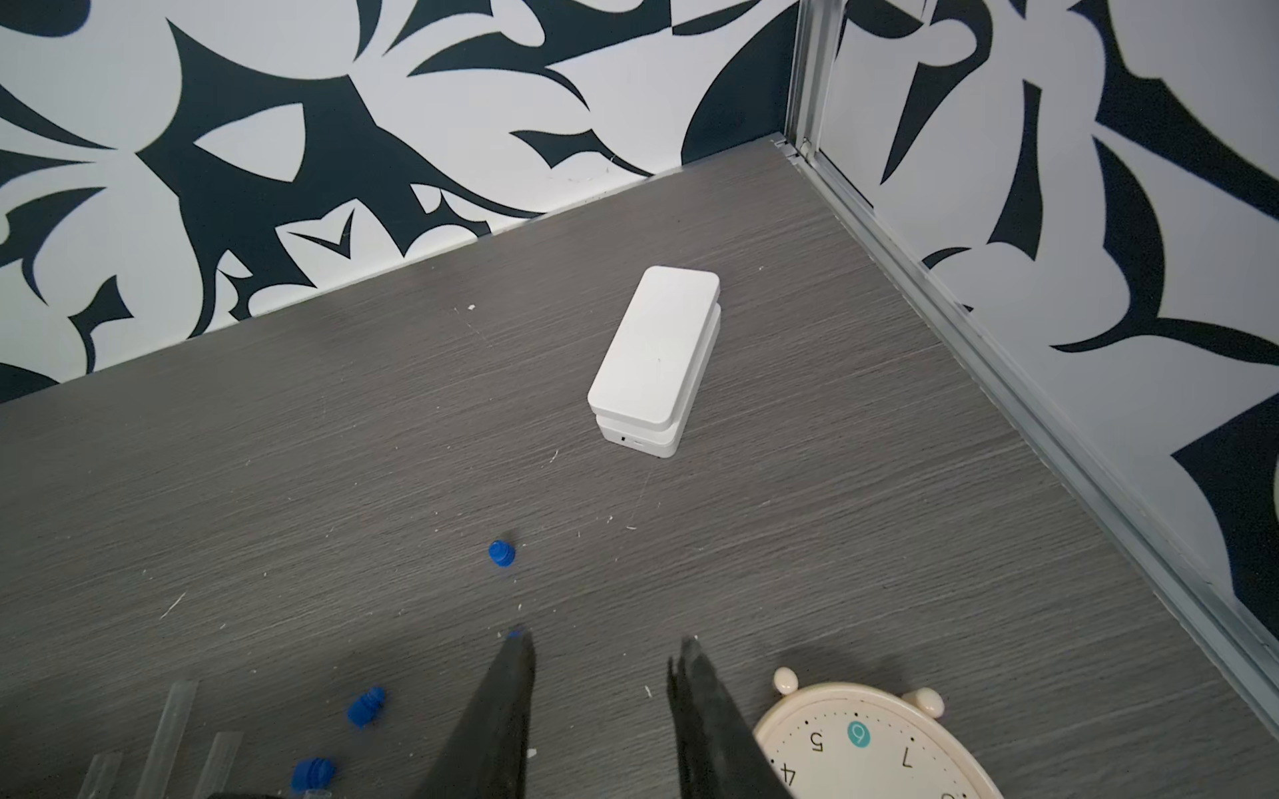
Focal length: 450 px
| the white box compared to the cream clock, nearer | The cream clock |
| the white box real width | 7.7 cm |
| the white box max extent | 14.9 cm |
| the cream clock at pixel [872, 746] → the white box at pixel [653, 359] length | 24.8 cm |
